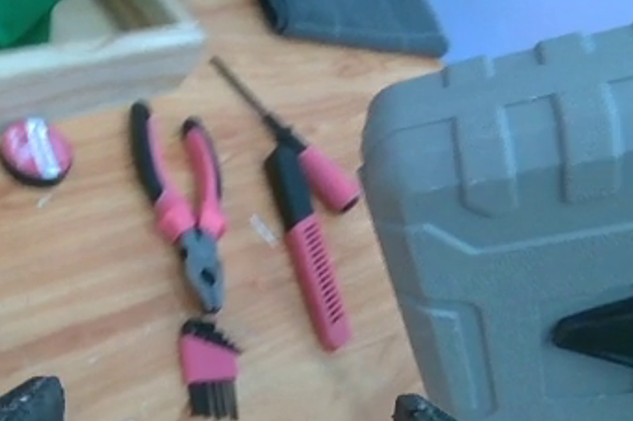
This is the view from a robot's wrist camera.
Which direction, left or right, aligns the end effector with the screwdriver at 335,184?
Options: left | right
right

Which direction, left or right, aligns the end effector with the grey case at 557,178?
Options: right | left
right

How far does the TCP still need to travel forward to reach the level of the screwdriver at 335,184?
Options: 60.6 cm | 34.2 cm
34.2 cm

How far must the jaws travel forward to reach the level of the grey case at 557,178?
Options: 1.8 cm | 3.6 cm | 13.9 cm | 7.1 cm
7.1 cm

